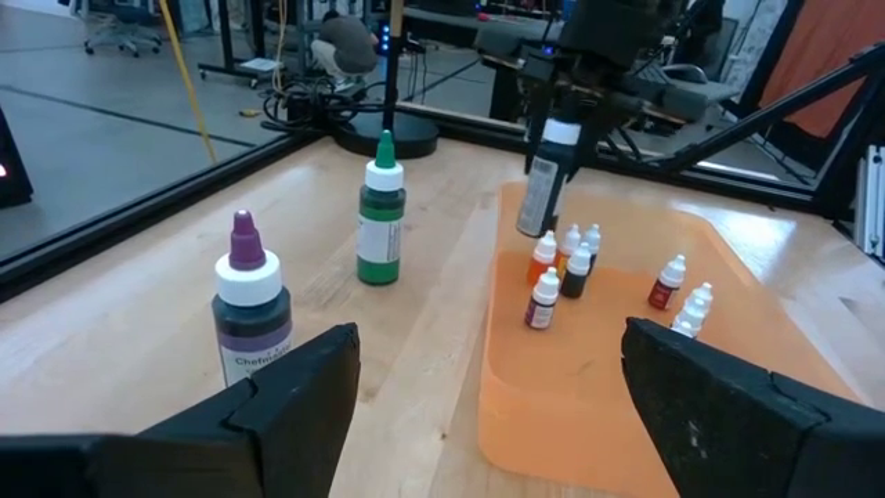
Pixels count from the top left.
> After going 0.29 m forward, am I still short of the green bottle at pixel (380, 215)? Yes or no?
no
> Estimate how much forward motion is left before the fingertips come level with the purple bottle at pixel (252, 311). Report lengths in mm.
Close to 86 mm.
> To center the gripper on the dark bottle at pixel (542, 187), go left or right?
right
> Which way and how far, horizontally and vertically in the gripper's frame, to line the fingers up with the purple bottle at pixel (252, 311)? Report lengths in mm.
You'd move 99 mm to the left and 39 mm down.
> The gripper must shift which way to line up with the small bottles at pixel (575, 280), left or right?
Right, no doubt.
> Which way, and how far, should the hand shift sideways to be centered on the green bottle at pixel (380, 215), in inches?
Should be 2 in to the left.
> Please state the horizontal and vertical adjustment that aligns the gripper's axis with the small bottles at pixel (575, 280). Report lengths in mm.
To line the gripper up with the small bottles at pixel (575, 280) in its own frame, it should move 95 mm to the right and 90 mm down.
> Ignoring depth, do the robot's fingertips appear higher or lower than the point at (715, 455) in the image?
In the image, the robot's fingertips appear higher than the point at (715, 455).
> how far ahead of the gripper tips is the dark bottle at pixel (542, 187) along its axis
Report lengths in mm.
262 mm more.
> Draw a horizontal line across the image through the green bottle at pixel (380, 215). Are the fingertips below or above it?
The fingertips appear below the green bottle at pixel (380, 215) in the image.
